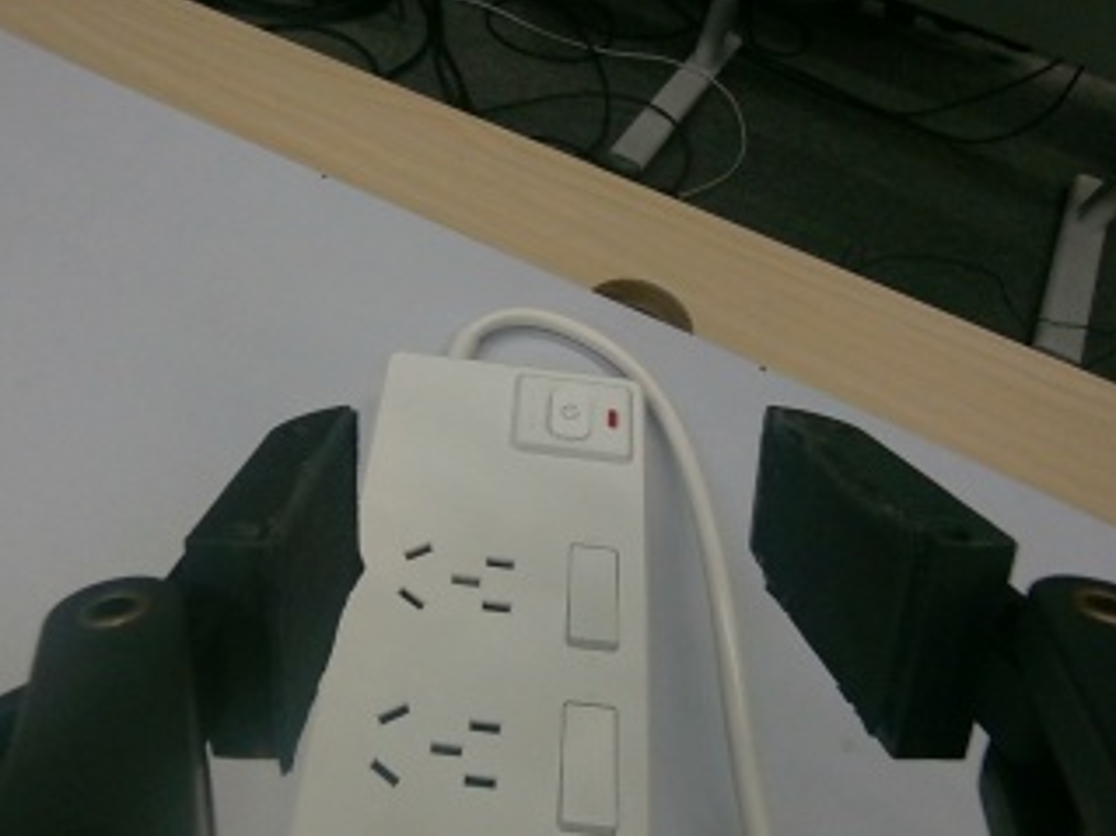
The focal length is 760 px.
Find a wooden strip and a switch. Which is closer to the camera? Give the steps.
Wooden strip: pixel (1075, 435), depth ~ 31.9 cm
Switch: pixel (589, 561), depth ~ 21.6 cm
Compare the depths: 21.6 < 31.9
Closer: switch
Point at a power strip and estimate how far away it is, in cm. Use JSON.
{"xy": [477, 736], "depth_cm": 18.9}
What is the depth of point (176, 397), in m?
0.265
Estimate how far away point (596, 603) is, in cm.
20.9
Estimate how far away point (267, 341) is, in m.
0.281
